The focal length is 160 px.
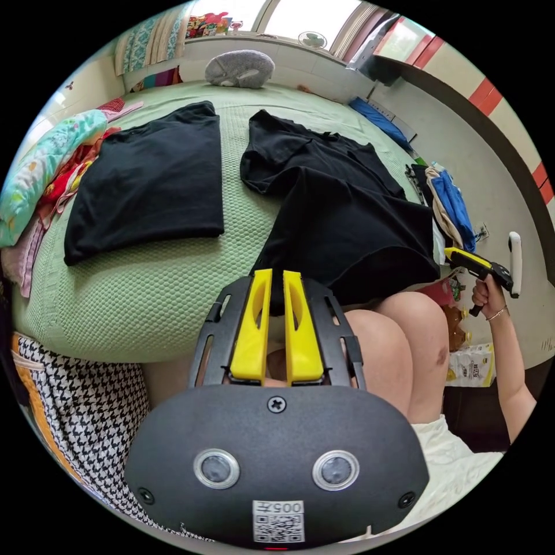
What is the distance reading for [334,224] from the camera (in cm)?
31.4

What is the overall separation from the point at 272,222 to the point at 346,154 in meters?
0.446

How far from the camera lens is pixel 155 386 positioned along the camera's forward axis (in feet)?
1.766

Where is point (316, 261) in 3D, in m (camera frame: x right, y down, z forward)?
(0.067, -0.036, 0.289)

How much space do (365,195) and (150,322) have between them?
52.7 cm

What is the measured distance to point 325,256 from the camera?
295mm

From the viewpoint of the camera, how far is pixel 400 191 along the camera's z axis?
0.421 metres

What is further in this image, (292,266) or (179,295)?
(292,266)

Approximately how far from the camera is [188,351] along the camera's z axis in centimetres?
23.9

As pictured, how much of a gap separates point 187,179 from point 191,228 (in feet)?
0.331

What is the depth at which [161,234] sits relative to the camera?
204mm

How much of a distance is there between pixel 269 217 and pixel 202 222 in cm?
12.3

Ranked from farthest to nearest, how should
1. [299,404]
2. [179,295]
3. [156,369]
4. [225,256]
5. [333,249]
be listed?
[156,369] > [333,249] > [225,256] > [179,295] > [299,404]

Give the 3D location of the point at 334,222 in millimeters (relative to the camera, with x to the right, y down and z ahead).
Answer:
(115, -122, 315)

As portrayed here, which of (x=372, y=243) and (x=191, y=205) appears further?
(x=372, y=243)

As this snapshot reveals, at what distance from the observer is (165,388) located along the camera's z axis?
21.84 inches

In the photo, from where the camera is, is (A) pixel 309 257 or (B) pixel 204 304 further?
(A) pixel 309 257

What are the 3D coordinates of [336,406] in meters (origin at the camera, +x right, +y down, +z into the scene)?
(0.021, 0.045, 0.046)

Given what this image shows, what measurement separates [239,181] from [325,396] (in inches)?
14.49

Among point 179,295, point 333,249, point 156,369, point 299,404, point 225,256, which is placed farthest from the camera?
point 156,369

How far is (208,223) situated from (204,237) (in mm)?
31

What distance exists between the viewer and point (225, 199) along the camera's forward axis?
283 mm

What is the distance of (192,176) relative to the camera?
23.1cm
